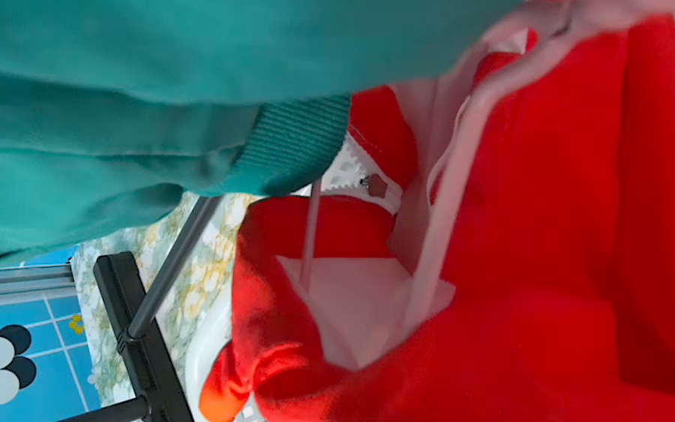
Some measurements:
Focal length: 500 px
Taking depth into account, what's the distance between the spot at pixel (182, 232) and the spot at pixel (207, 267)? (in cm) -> 4.3 cm
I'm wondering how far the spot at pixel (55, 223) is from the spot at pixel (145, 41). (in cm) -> 7.3 cm
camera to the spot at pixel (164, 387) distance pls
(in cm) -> 55.7 cm
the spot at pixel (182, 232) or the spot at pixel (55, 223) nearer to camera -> the spot at pixel (55, 223)
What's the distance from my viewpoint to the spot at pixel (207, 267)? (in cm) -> 52.0 cm
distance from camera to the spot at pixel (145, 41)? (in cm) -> 7.4 cm
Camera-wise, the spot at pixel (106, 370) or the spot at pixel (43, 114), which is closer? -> the spot at pixel (43, 114)
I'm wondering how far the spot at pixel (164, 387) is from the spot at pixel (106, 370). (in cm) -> 19.3 cm
